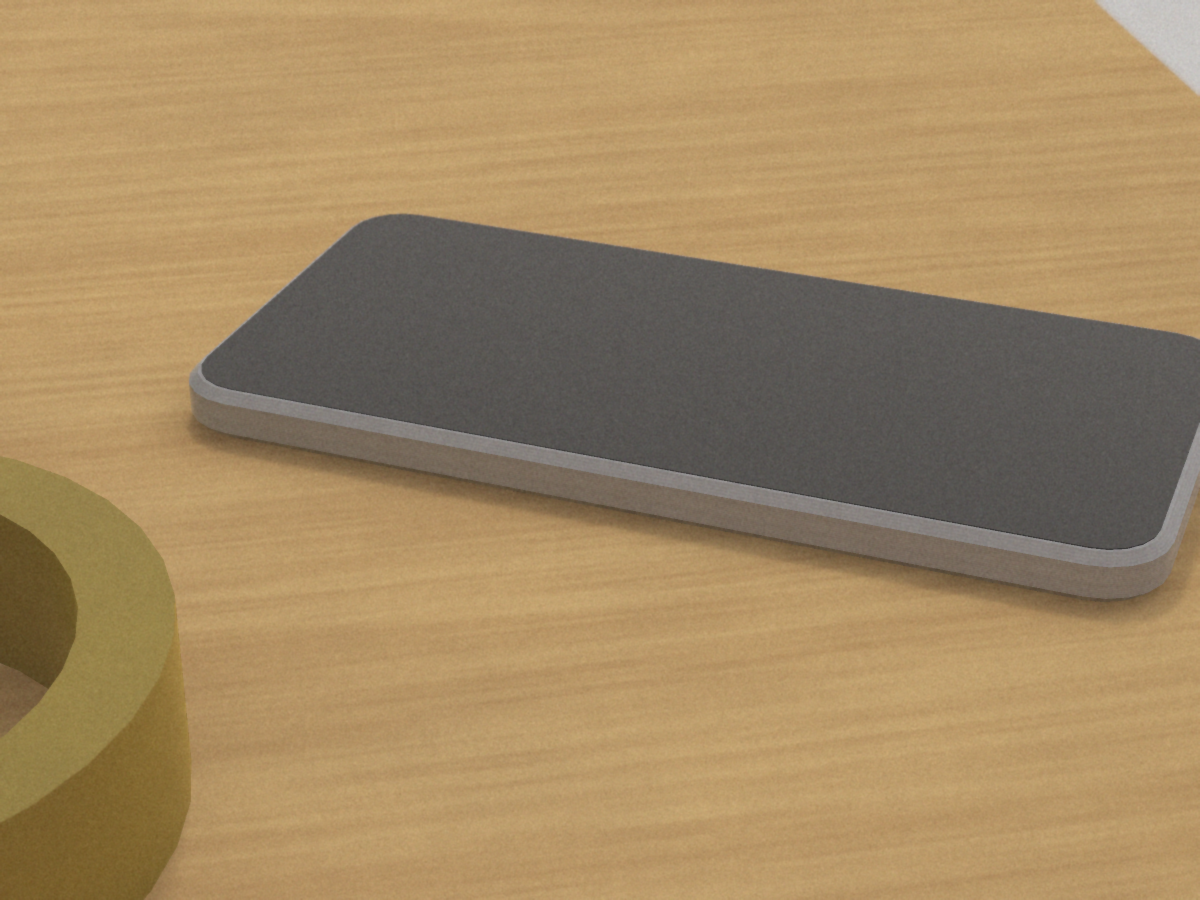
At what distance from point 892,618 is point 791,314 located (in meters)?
0.077

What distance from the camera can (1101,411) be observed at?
372 millimetres

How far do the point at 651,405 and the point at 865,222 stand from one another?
9.4cm

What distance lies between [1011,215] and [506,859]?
0.204m

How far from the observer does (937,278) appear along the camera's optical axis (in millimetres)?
432

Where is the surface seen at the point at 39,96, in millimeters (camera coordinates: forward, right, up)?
(508, -113, 71)

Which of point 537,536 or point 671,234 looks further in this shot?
point 671,234

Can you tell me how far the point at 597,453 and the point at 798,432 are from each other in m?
0.030

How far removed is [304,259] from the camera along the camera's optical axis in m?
0.439

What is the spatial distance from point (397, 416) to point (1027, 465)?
9.2 centimetres

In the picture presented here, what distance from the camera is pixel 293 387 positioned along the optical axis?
0.380m

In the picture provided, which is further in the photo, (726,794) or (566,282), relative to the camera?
(566,282)

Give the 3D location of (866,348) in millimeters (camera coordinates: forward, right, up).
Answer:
(391, 41, 16)

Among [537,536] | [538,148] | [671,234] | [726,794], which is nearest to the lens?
[726,794]

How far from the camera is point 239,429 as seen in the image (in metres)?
0.380

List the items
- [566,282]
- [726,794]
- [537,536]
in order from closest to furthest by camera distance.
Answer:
1. [726,794]
2. [537,536]
3. [566,282]

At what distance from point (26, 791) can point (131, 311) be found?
16.7cm

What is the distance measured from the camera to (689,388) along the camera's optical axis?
37.9cm

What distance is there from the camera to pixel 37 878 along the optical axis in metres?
0.268

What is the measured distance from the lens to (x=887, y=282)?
1.413ft

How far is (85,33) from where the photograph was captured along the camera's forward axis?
21.27 inches

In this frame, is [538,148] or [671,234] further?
[538,148]

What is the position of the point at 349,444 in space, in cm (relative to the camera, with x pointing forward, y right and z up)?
(37.4, -3.7, 0.1)
